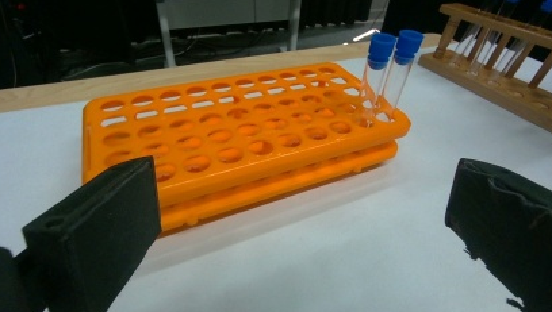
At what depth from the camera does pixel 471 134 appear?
0.320 meters

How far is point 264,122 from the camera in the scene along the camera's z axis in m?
0.230

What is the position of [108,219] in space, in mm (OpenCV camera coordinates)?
(-37, 14, 64)

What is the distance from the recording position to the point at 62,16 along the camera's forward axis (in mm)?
1514

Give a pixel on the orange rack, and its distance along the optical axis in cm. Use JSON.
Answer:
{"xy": [245, 139], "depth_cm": 21.1}

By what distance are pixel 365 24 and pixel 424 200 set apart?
2695mm

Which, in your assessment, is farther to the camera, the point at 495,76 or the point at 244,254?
the point at 495,76

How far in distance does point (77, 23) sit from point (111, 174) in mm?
1853

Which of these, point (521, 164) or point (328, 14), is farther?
point (328, 14)

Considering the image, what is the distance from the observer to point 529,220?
2.47 inches

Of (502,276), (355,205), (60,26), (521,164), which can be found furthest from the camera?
(60,26)

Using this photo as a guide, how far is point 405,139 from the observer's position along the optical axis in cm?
30.5

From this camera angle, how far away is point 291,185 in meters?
0.222

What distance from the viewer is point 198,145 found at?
206mm

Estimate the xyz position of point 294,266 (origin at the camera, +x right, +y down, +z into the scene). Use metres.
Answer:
(0.012, 0.073, 0.192)

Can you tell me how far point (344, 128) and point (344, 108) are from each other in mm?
29

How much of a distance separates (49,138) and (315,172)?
0.813 ft

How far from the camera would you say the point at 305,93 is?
0.873 feet
